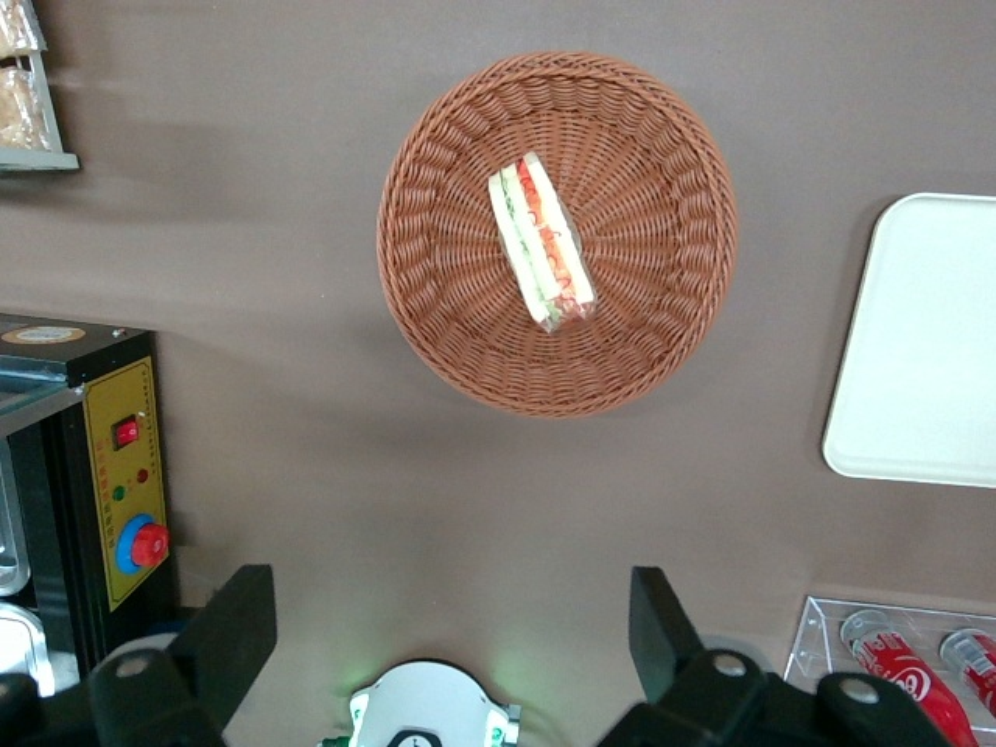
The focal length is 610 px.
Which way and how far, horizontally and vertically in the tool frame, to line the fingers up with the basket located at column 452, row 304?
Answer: 3.2 cm left, 5.7 cm up.
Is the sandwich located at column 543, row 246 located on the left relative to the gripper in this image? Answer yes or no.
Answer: No.
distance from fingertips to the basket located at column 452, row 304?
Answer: 41.4 cm.
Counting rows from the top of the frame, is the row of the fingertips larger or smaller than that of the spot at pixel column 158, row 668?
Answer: Smaller.
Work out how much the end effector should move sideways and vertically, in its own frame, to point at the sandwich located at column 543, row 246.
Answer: 4.5 cm right, 10.4 cm up.
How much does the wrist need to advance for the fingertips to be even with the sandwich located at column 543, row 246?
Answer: 31.1 cm.
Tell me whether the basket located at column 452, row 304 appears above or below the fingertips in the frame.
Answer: Above.
